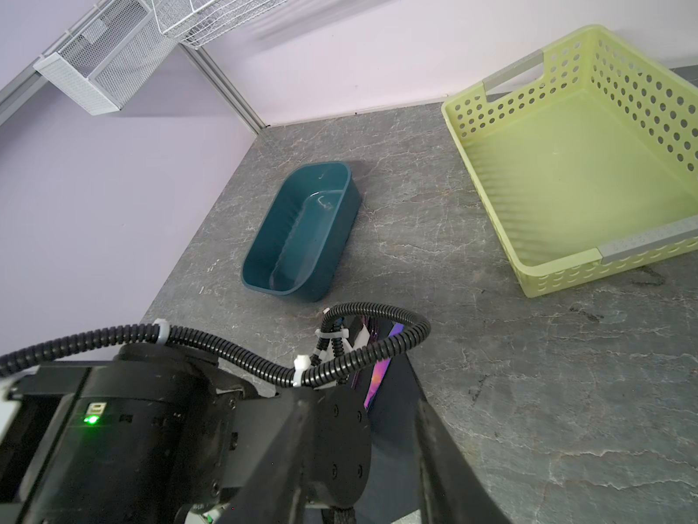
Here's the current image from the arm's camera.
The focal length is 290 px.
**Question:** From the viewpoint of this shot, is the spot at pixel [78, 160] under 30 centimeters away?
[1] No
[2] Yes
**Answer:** [1]

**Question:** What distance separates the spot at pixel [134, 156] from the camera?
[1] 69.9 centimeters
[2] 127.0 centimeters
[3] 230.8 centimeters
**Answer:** [1]

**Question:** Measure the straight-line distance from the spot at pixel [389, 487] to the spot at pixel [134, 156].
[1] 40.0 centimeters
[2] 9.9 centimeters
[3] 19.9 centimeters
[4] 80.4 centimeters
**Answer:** [4]

